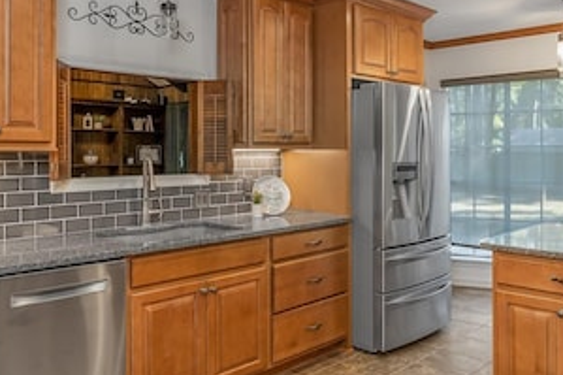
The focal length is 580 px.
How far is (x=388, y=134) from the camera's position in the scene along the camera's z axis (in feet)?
12.8

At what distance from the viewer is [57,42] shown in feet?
9.91

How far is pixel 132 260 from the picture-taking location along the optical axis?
271cm

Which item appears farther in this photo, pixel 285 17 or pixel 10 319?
pixel 285 17

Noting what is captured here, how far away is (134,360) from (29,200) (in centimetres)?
99

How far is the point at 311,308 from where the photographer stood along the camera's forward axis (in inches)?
148

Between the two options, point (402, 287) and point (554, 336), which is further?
point (402, 287)

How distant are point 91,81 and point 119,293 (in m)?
1.16

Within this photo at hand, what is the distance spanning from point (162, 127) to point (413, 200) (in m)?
1.82

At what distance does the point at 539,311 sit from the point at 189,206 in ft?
6.94

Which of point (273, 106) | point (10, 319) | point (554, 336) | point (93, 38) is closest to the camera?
point (10, 319)

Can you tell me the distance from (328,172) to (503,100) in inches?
94.1

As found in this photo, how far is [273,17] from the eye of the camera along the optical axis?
3.86 meters

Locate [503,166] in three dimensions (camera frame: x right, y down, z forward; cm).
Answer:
(211, -21, 565)

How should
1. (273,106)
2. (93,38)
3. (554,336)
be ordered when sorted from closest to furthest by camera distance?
(554,336)
(93,38)
(273,106)

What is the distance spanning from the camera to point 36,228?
2981 mm

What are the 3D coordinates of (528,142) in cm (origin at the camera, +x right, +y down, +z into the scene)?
(228, -43, 548)

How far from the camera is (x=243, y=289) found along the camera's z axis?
3.28 meters

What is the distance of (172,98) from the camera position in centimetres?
351

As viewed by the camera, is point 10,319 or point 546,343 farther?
point 546,343

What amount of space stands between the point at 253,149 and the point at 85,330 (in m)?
1.98

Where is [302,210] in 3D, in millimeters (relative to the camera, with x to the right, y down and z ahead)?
(143, 158, 4286)

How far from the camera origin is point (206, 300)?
3071 mm
